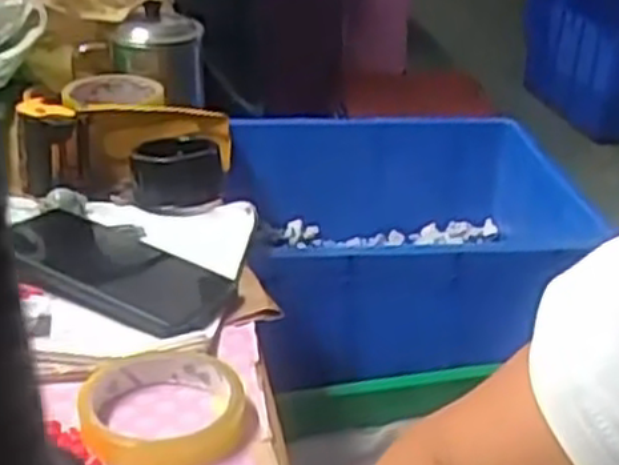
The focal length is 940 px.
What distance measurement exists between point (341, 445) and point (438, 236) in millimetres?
700

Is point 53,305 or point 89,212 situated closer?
point 53,305

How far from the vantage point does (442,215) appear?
1620 millimetres

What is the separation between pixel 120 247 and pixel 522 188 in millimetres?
1001

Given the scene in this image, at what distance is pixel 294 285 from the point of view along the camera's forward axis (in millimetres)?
1083

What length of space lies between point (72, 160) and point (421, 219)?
0.896m

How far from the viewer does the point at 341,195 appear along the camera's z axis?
1543 mm

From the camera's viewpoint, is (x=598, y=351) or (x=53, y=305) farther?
(x=53, y=305)

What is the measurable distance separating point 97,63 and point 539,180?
82.5cm

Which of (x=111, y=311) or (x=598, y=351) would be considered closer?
(x=598, y=351)

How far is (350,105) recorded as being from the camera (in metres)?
2.563

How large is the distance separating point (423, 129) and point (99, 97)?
29.46 inches

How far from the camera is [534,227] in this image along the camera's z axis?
5.160ft

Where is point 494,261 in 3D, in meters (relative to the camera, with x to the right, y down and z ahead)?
(0.232, 0.037, 1.170)

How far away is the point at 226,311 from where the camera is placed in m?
0.636

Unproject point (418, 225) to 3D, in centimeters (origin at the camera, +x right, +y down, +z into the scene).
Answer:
(18.8, -1.1, 161.3)

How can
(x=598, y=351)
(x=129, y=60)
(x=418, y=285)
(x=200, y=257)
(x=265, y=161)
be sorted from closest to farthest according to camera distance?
(x=598, y=351), (x=200, y=257), (x=129, y=60), (x=418, y=285), (x=265, y=161)

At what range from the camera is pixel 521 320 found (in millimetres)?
1212

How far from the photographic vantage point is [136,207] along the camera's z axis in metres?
0.771

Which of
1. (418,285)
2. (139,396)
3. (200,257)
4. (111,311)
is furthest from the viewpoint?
(418,285)

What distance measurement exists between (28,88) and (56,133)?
0.934 ft

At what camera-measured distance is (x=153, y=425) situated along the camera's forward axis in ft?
1.760

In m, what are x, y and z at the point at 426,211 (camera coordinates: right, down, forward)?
(0.201, -0.036, 1.608)
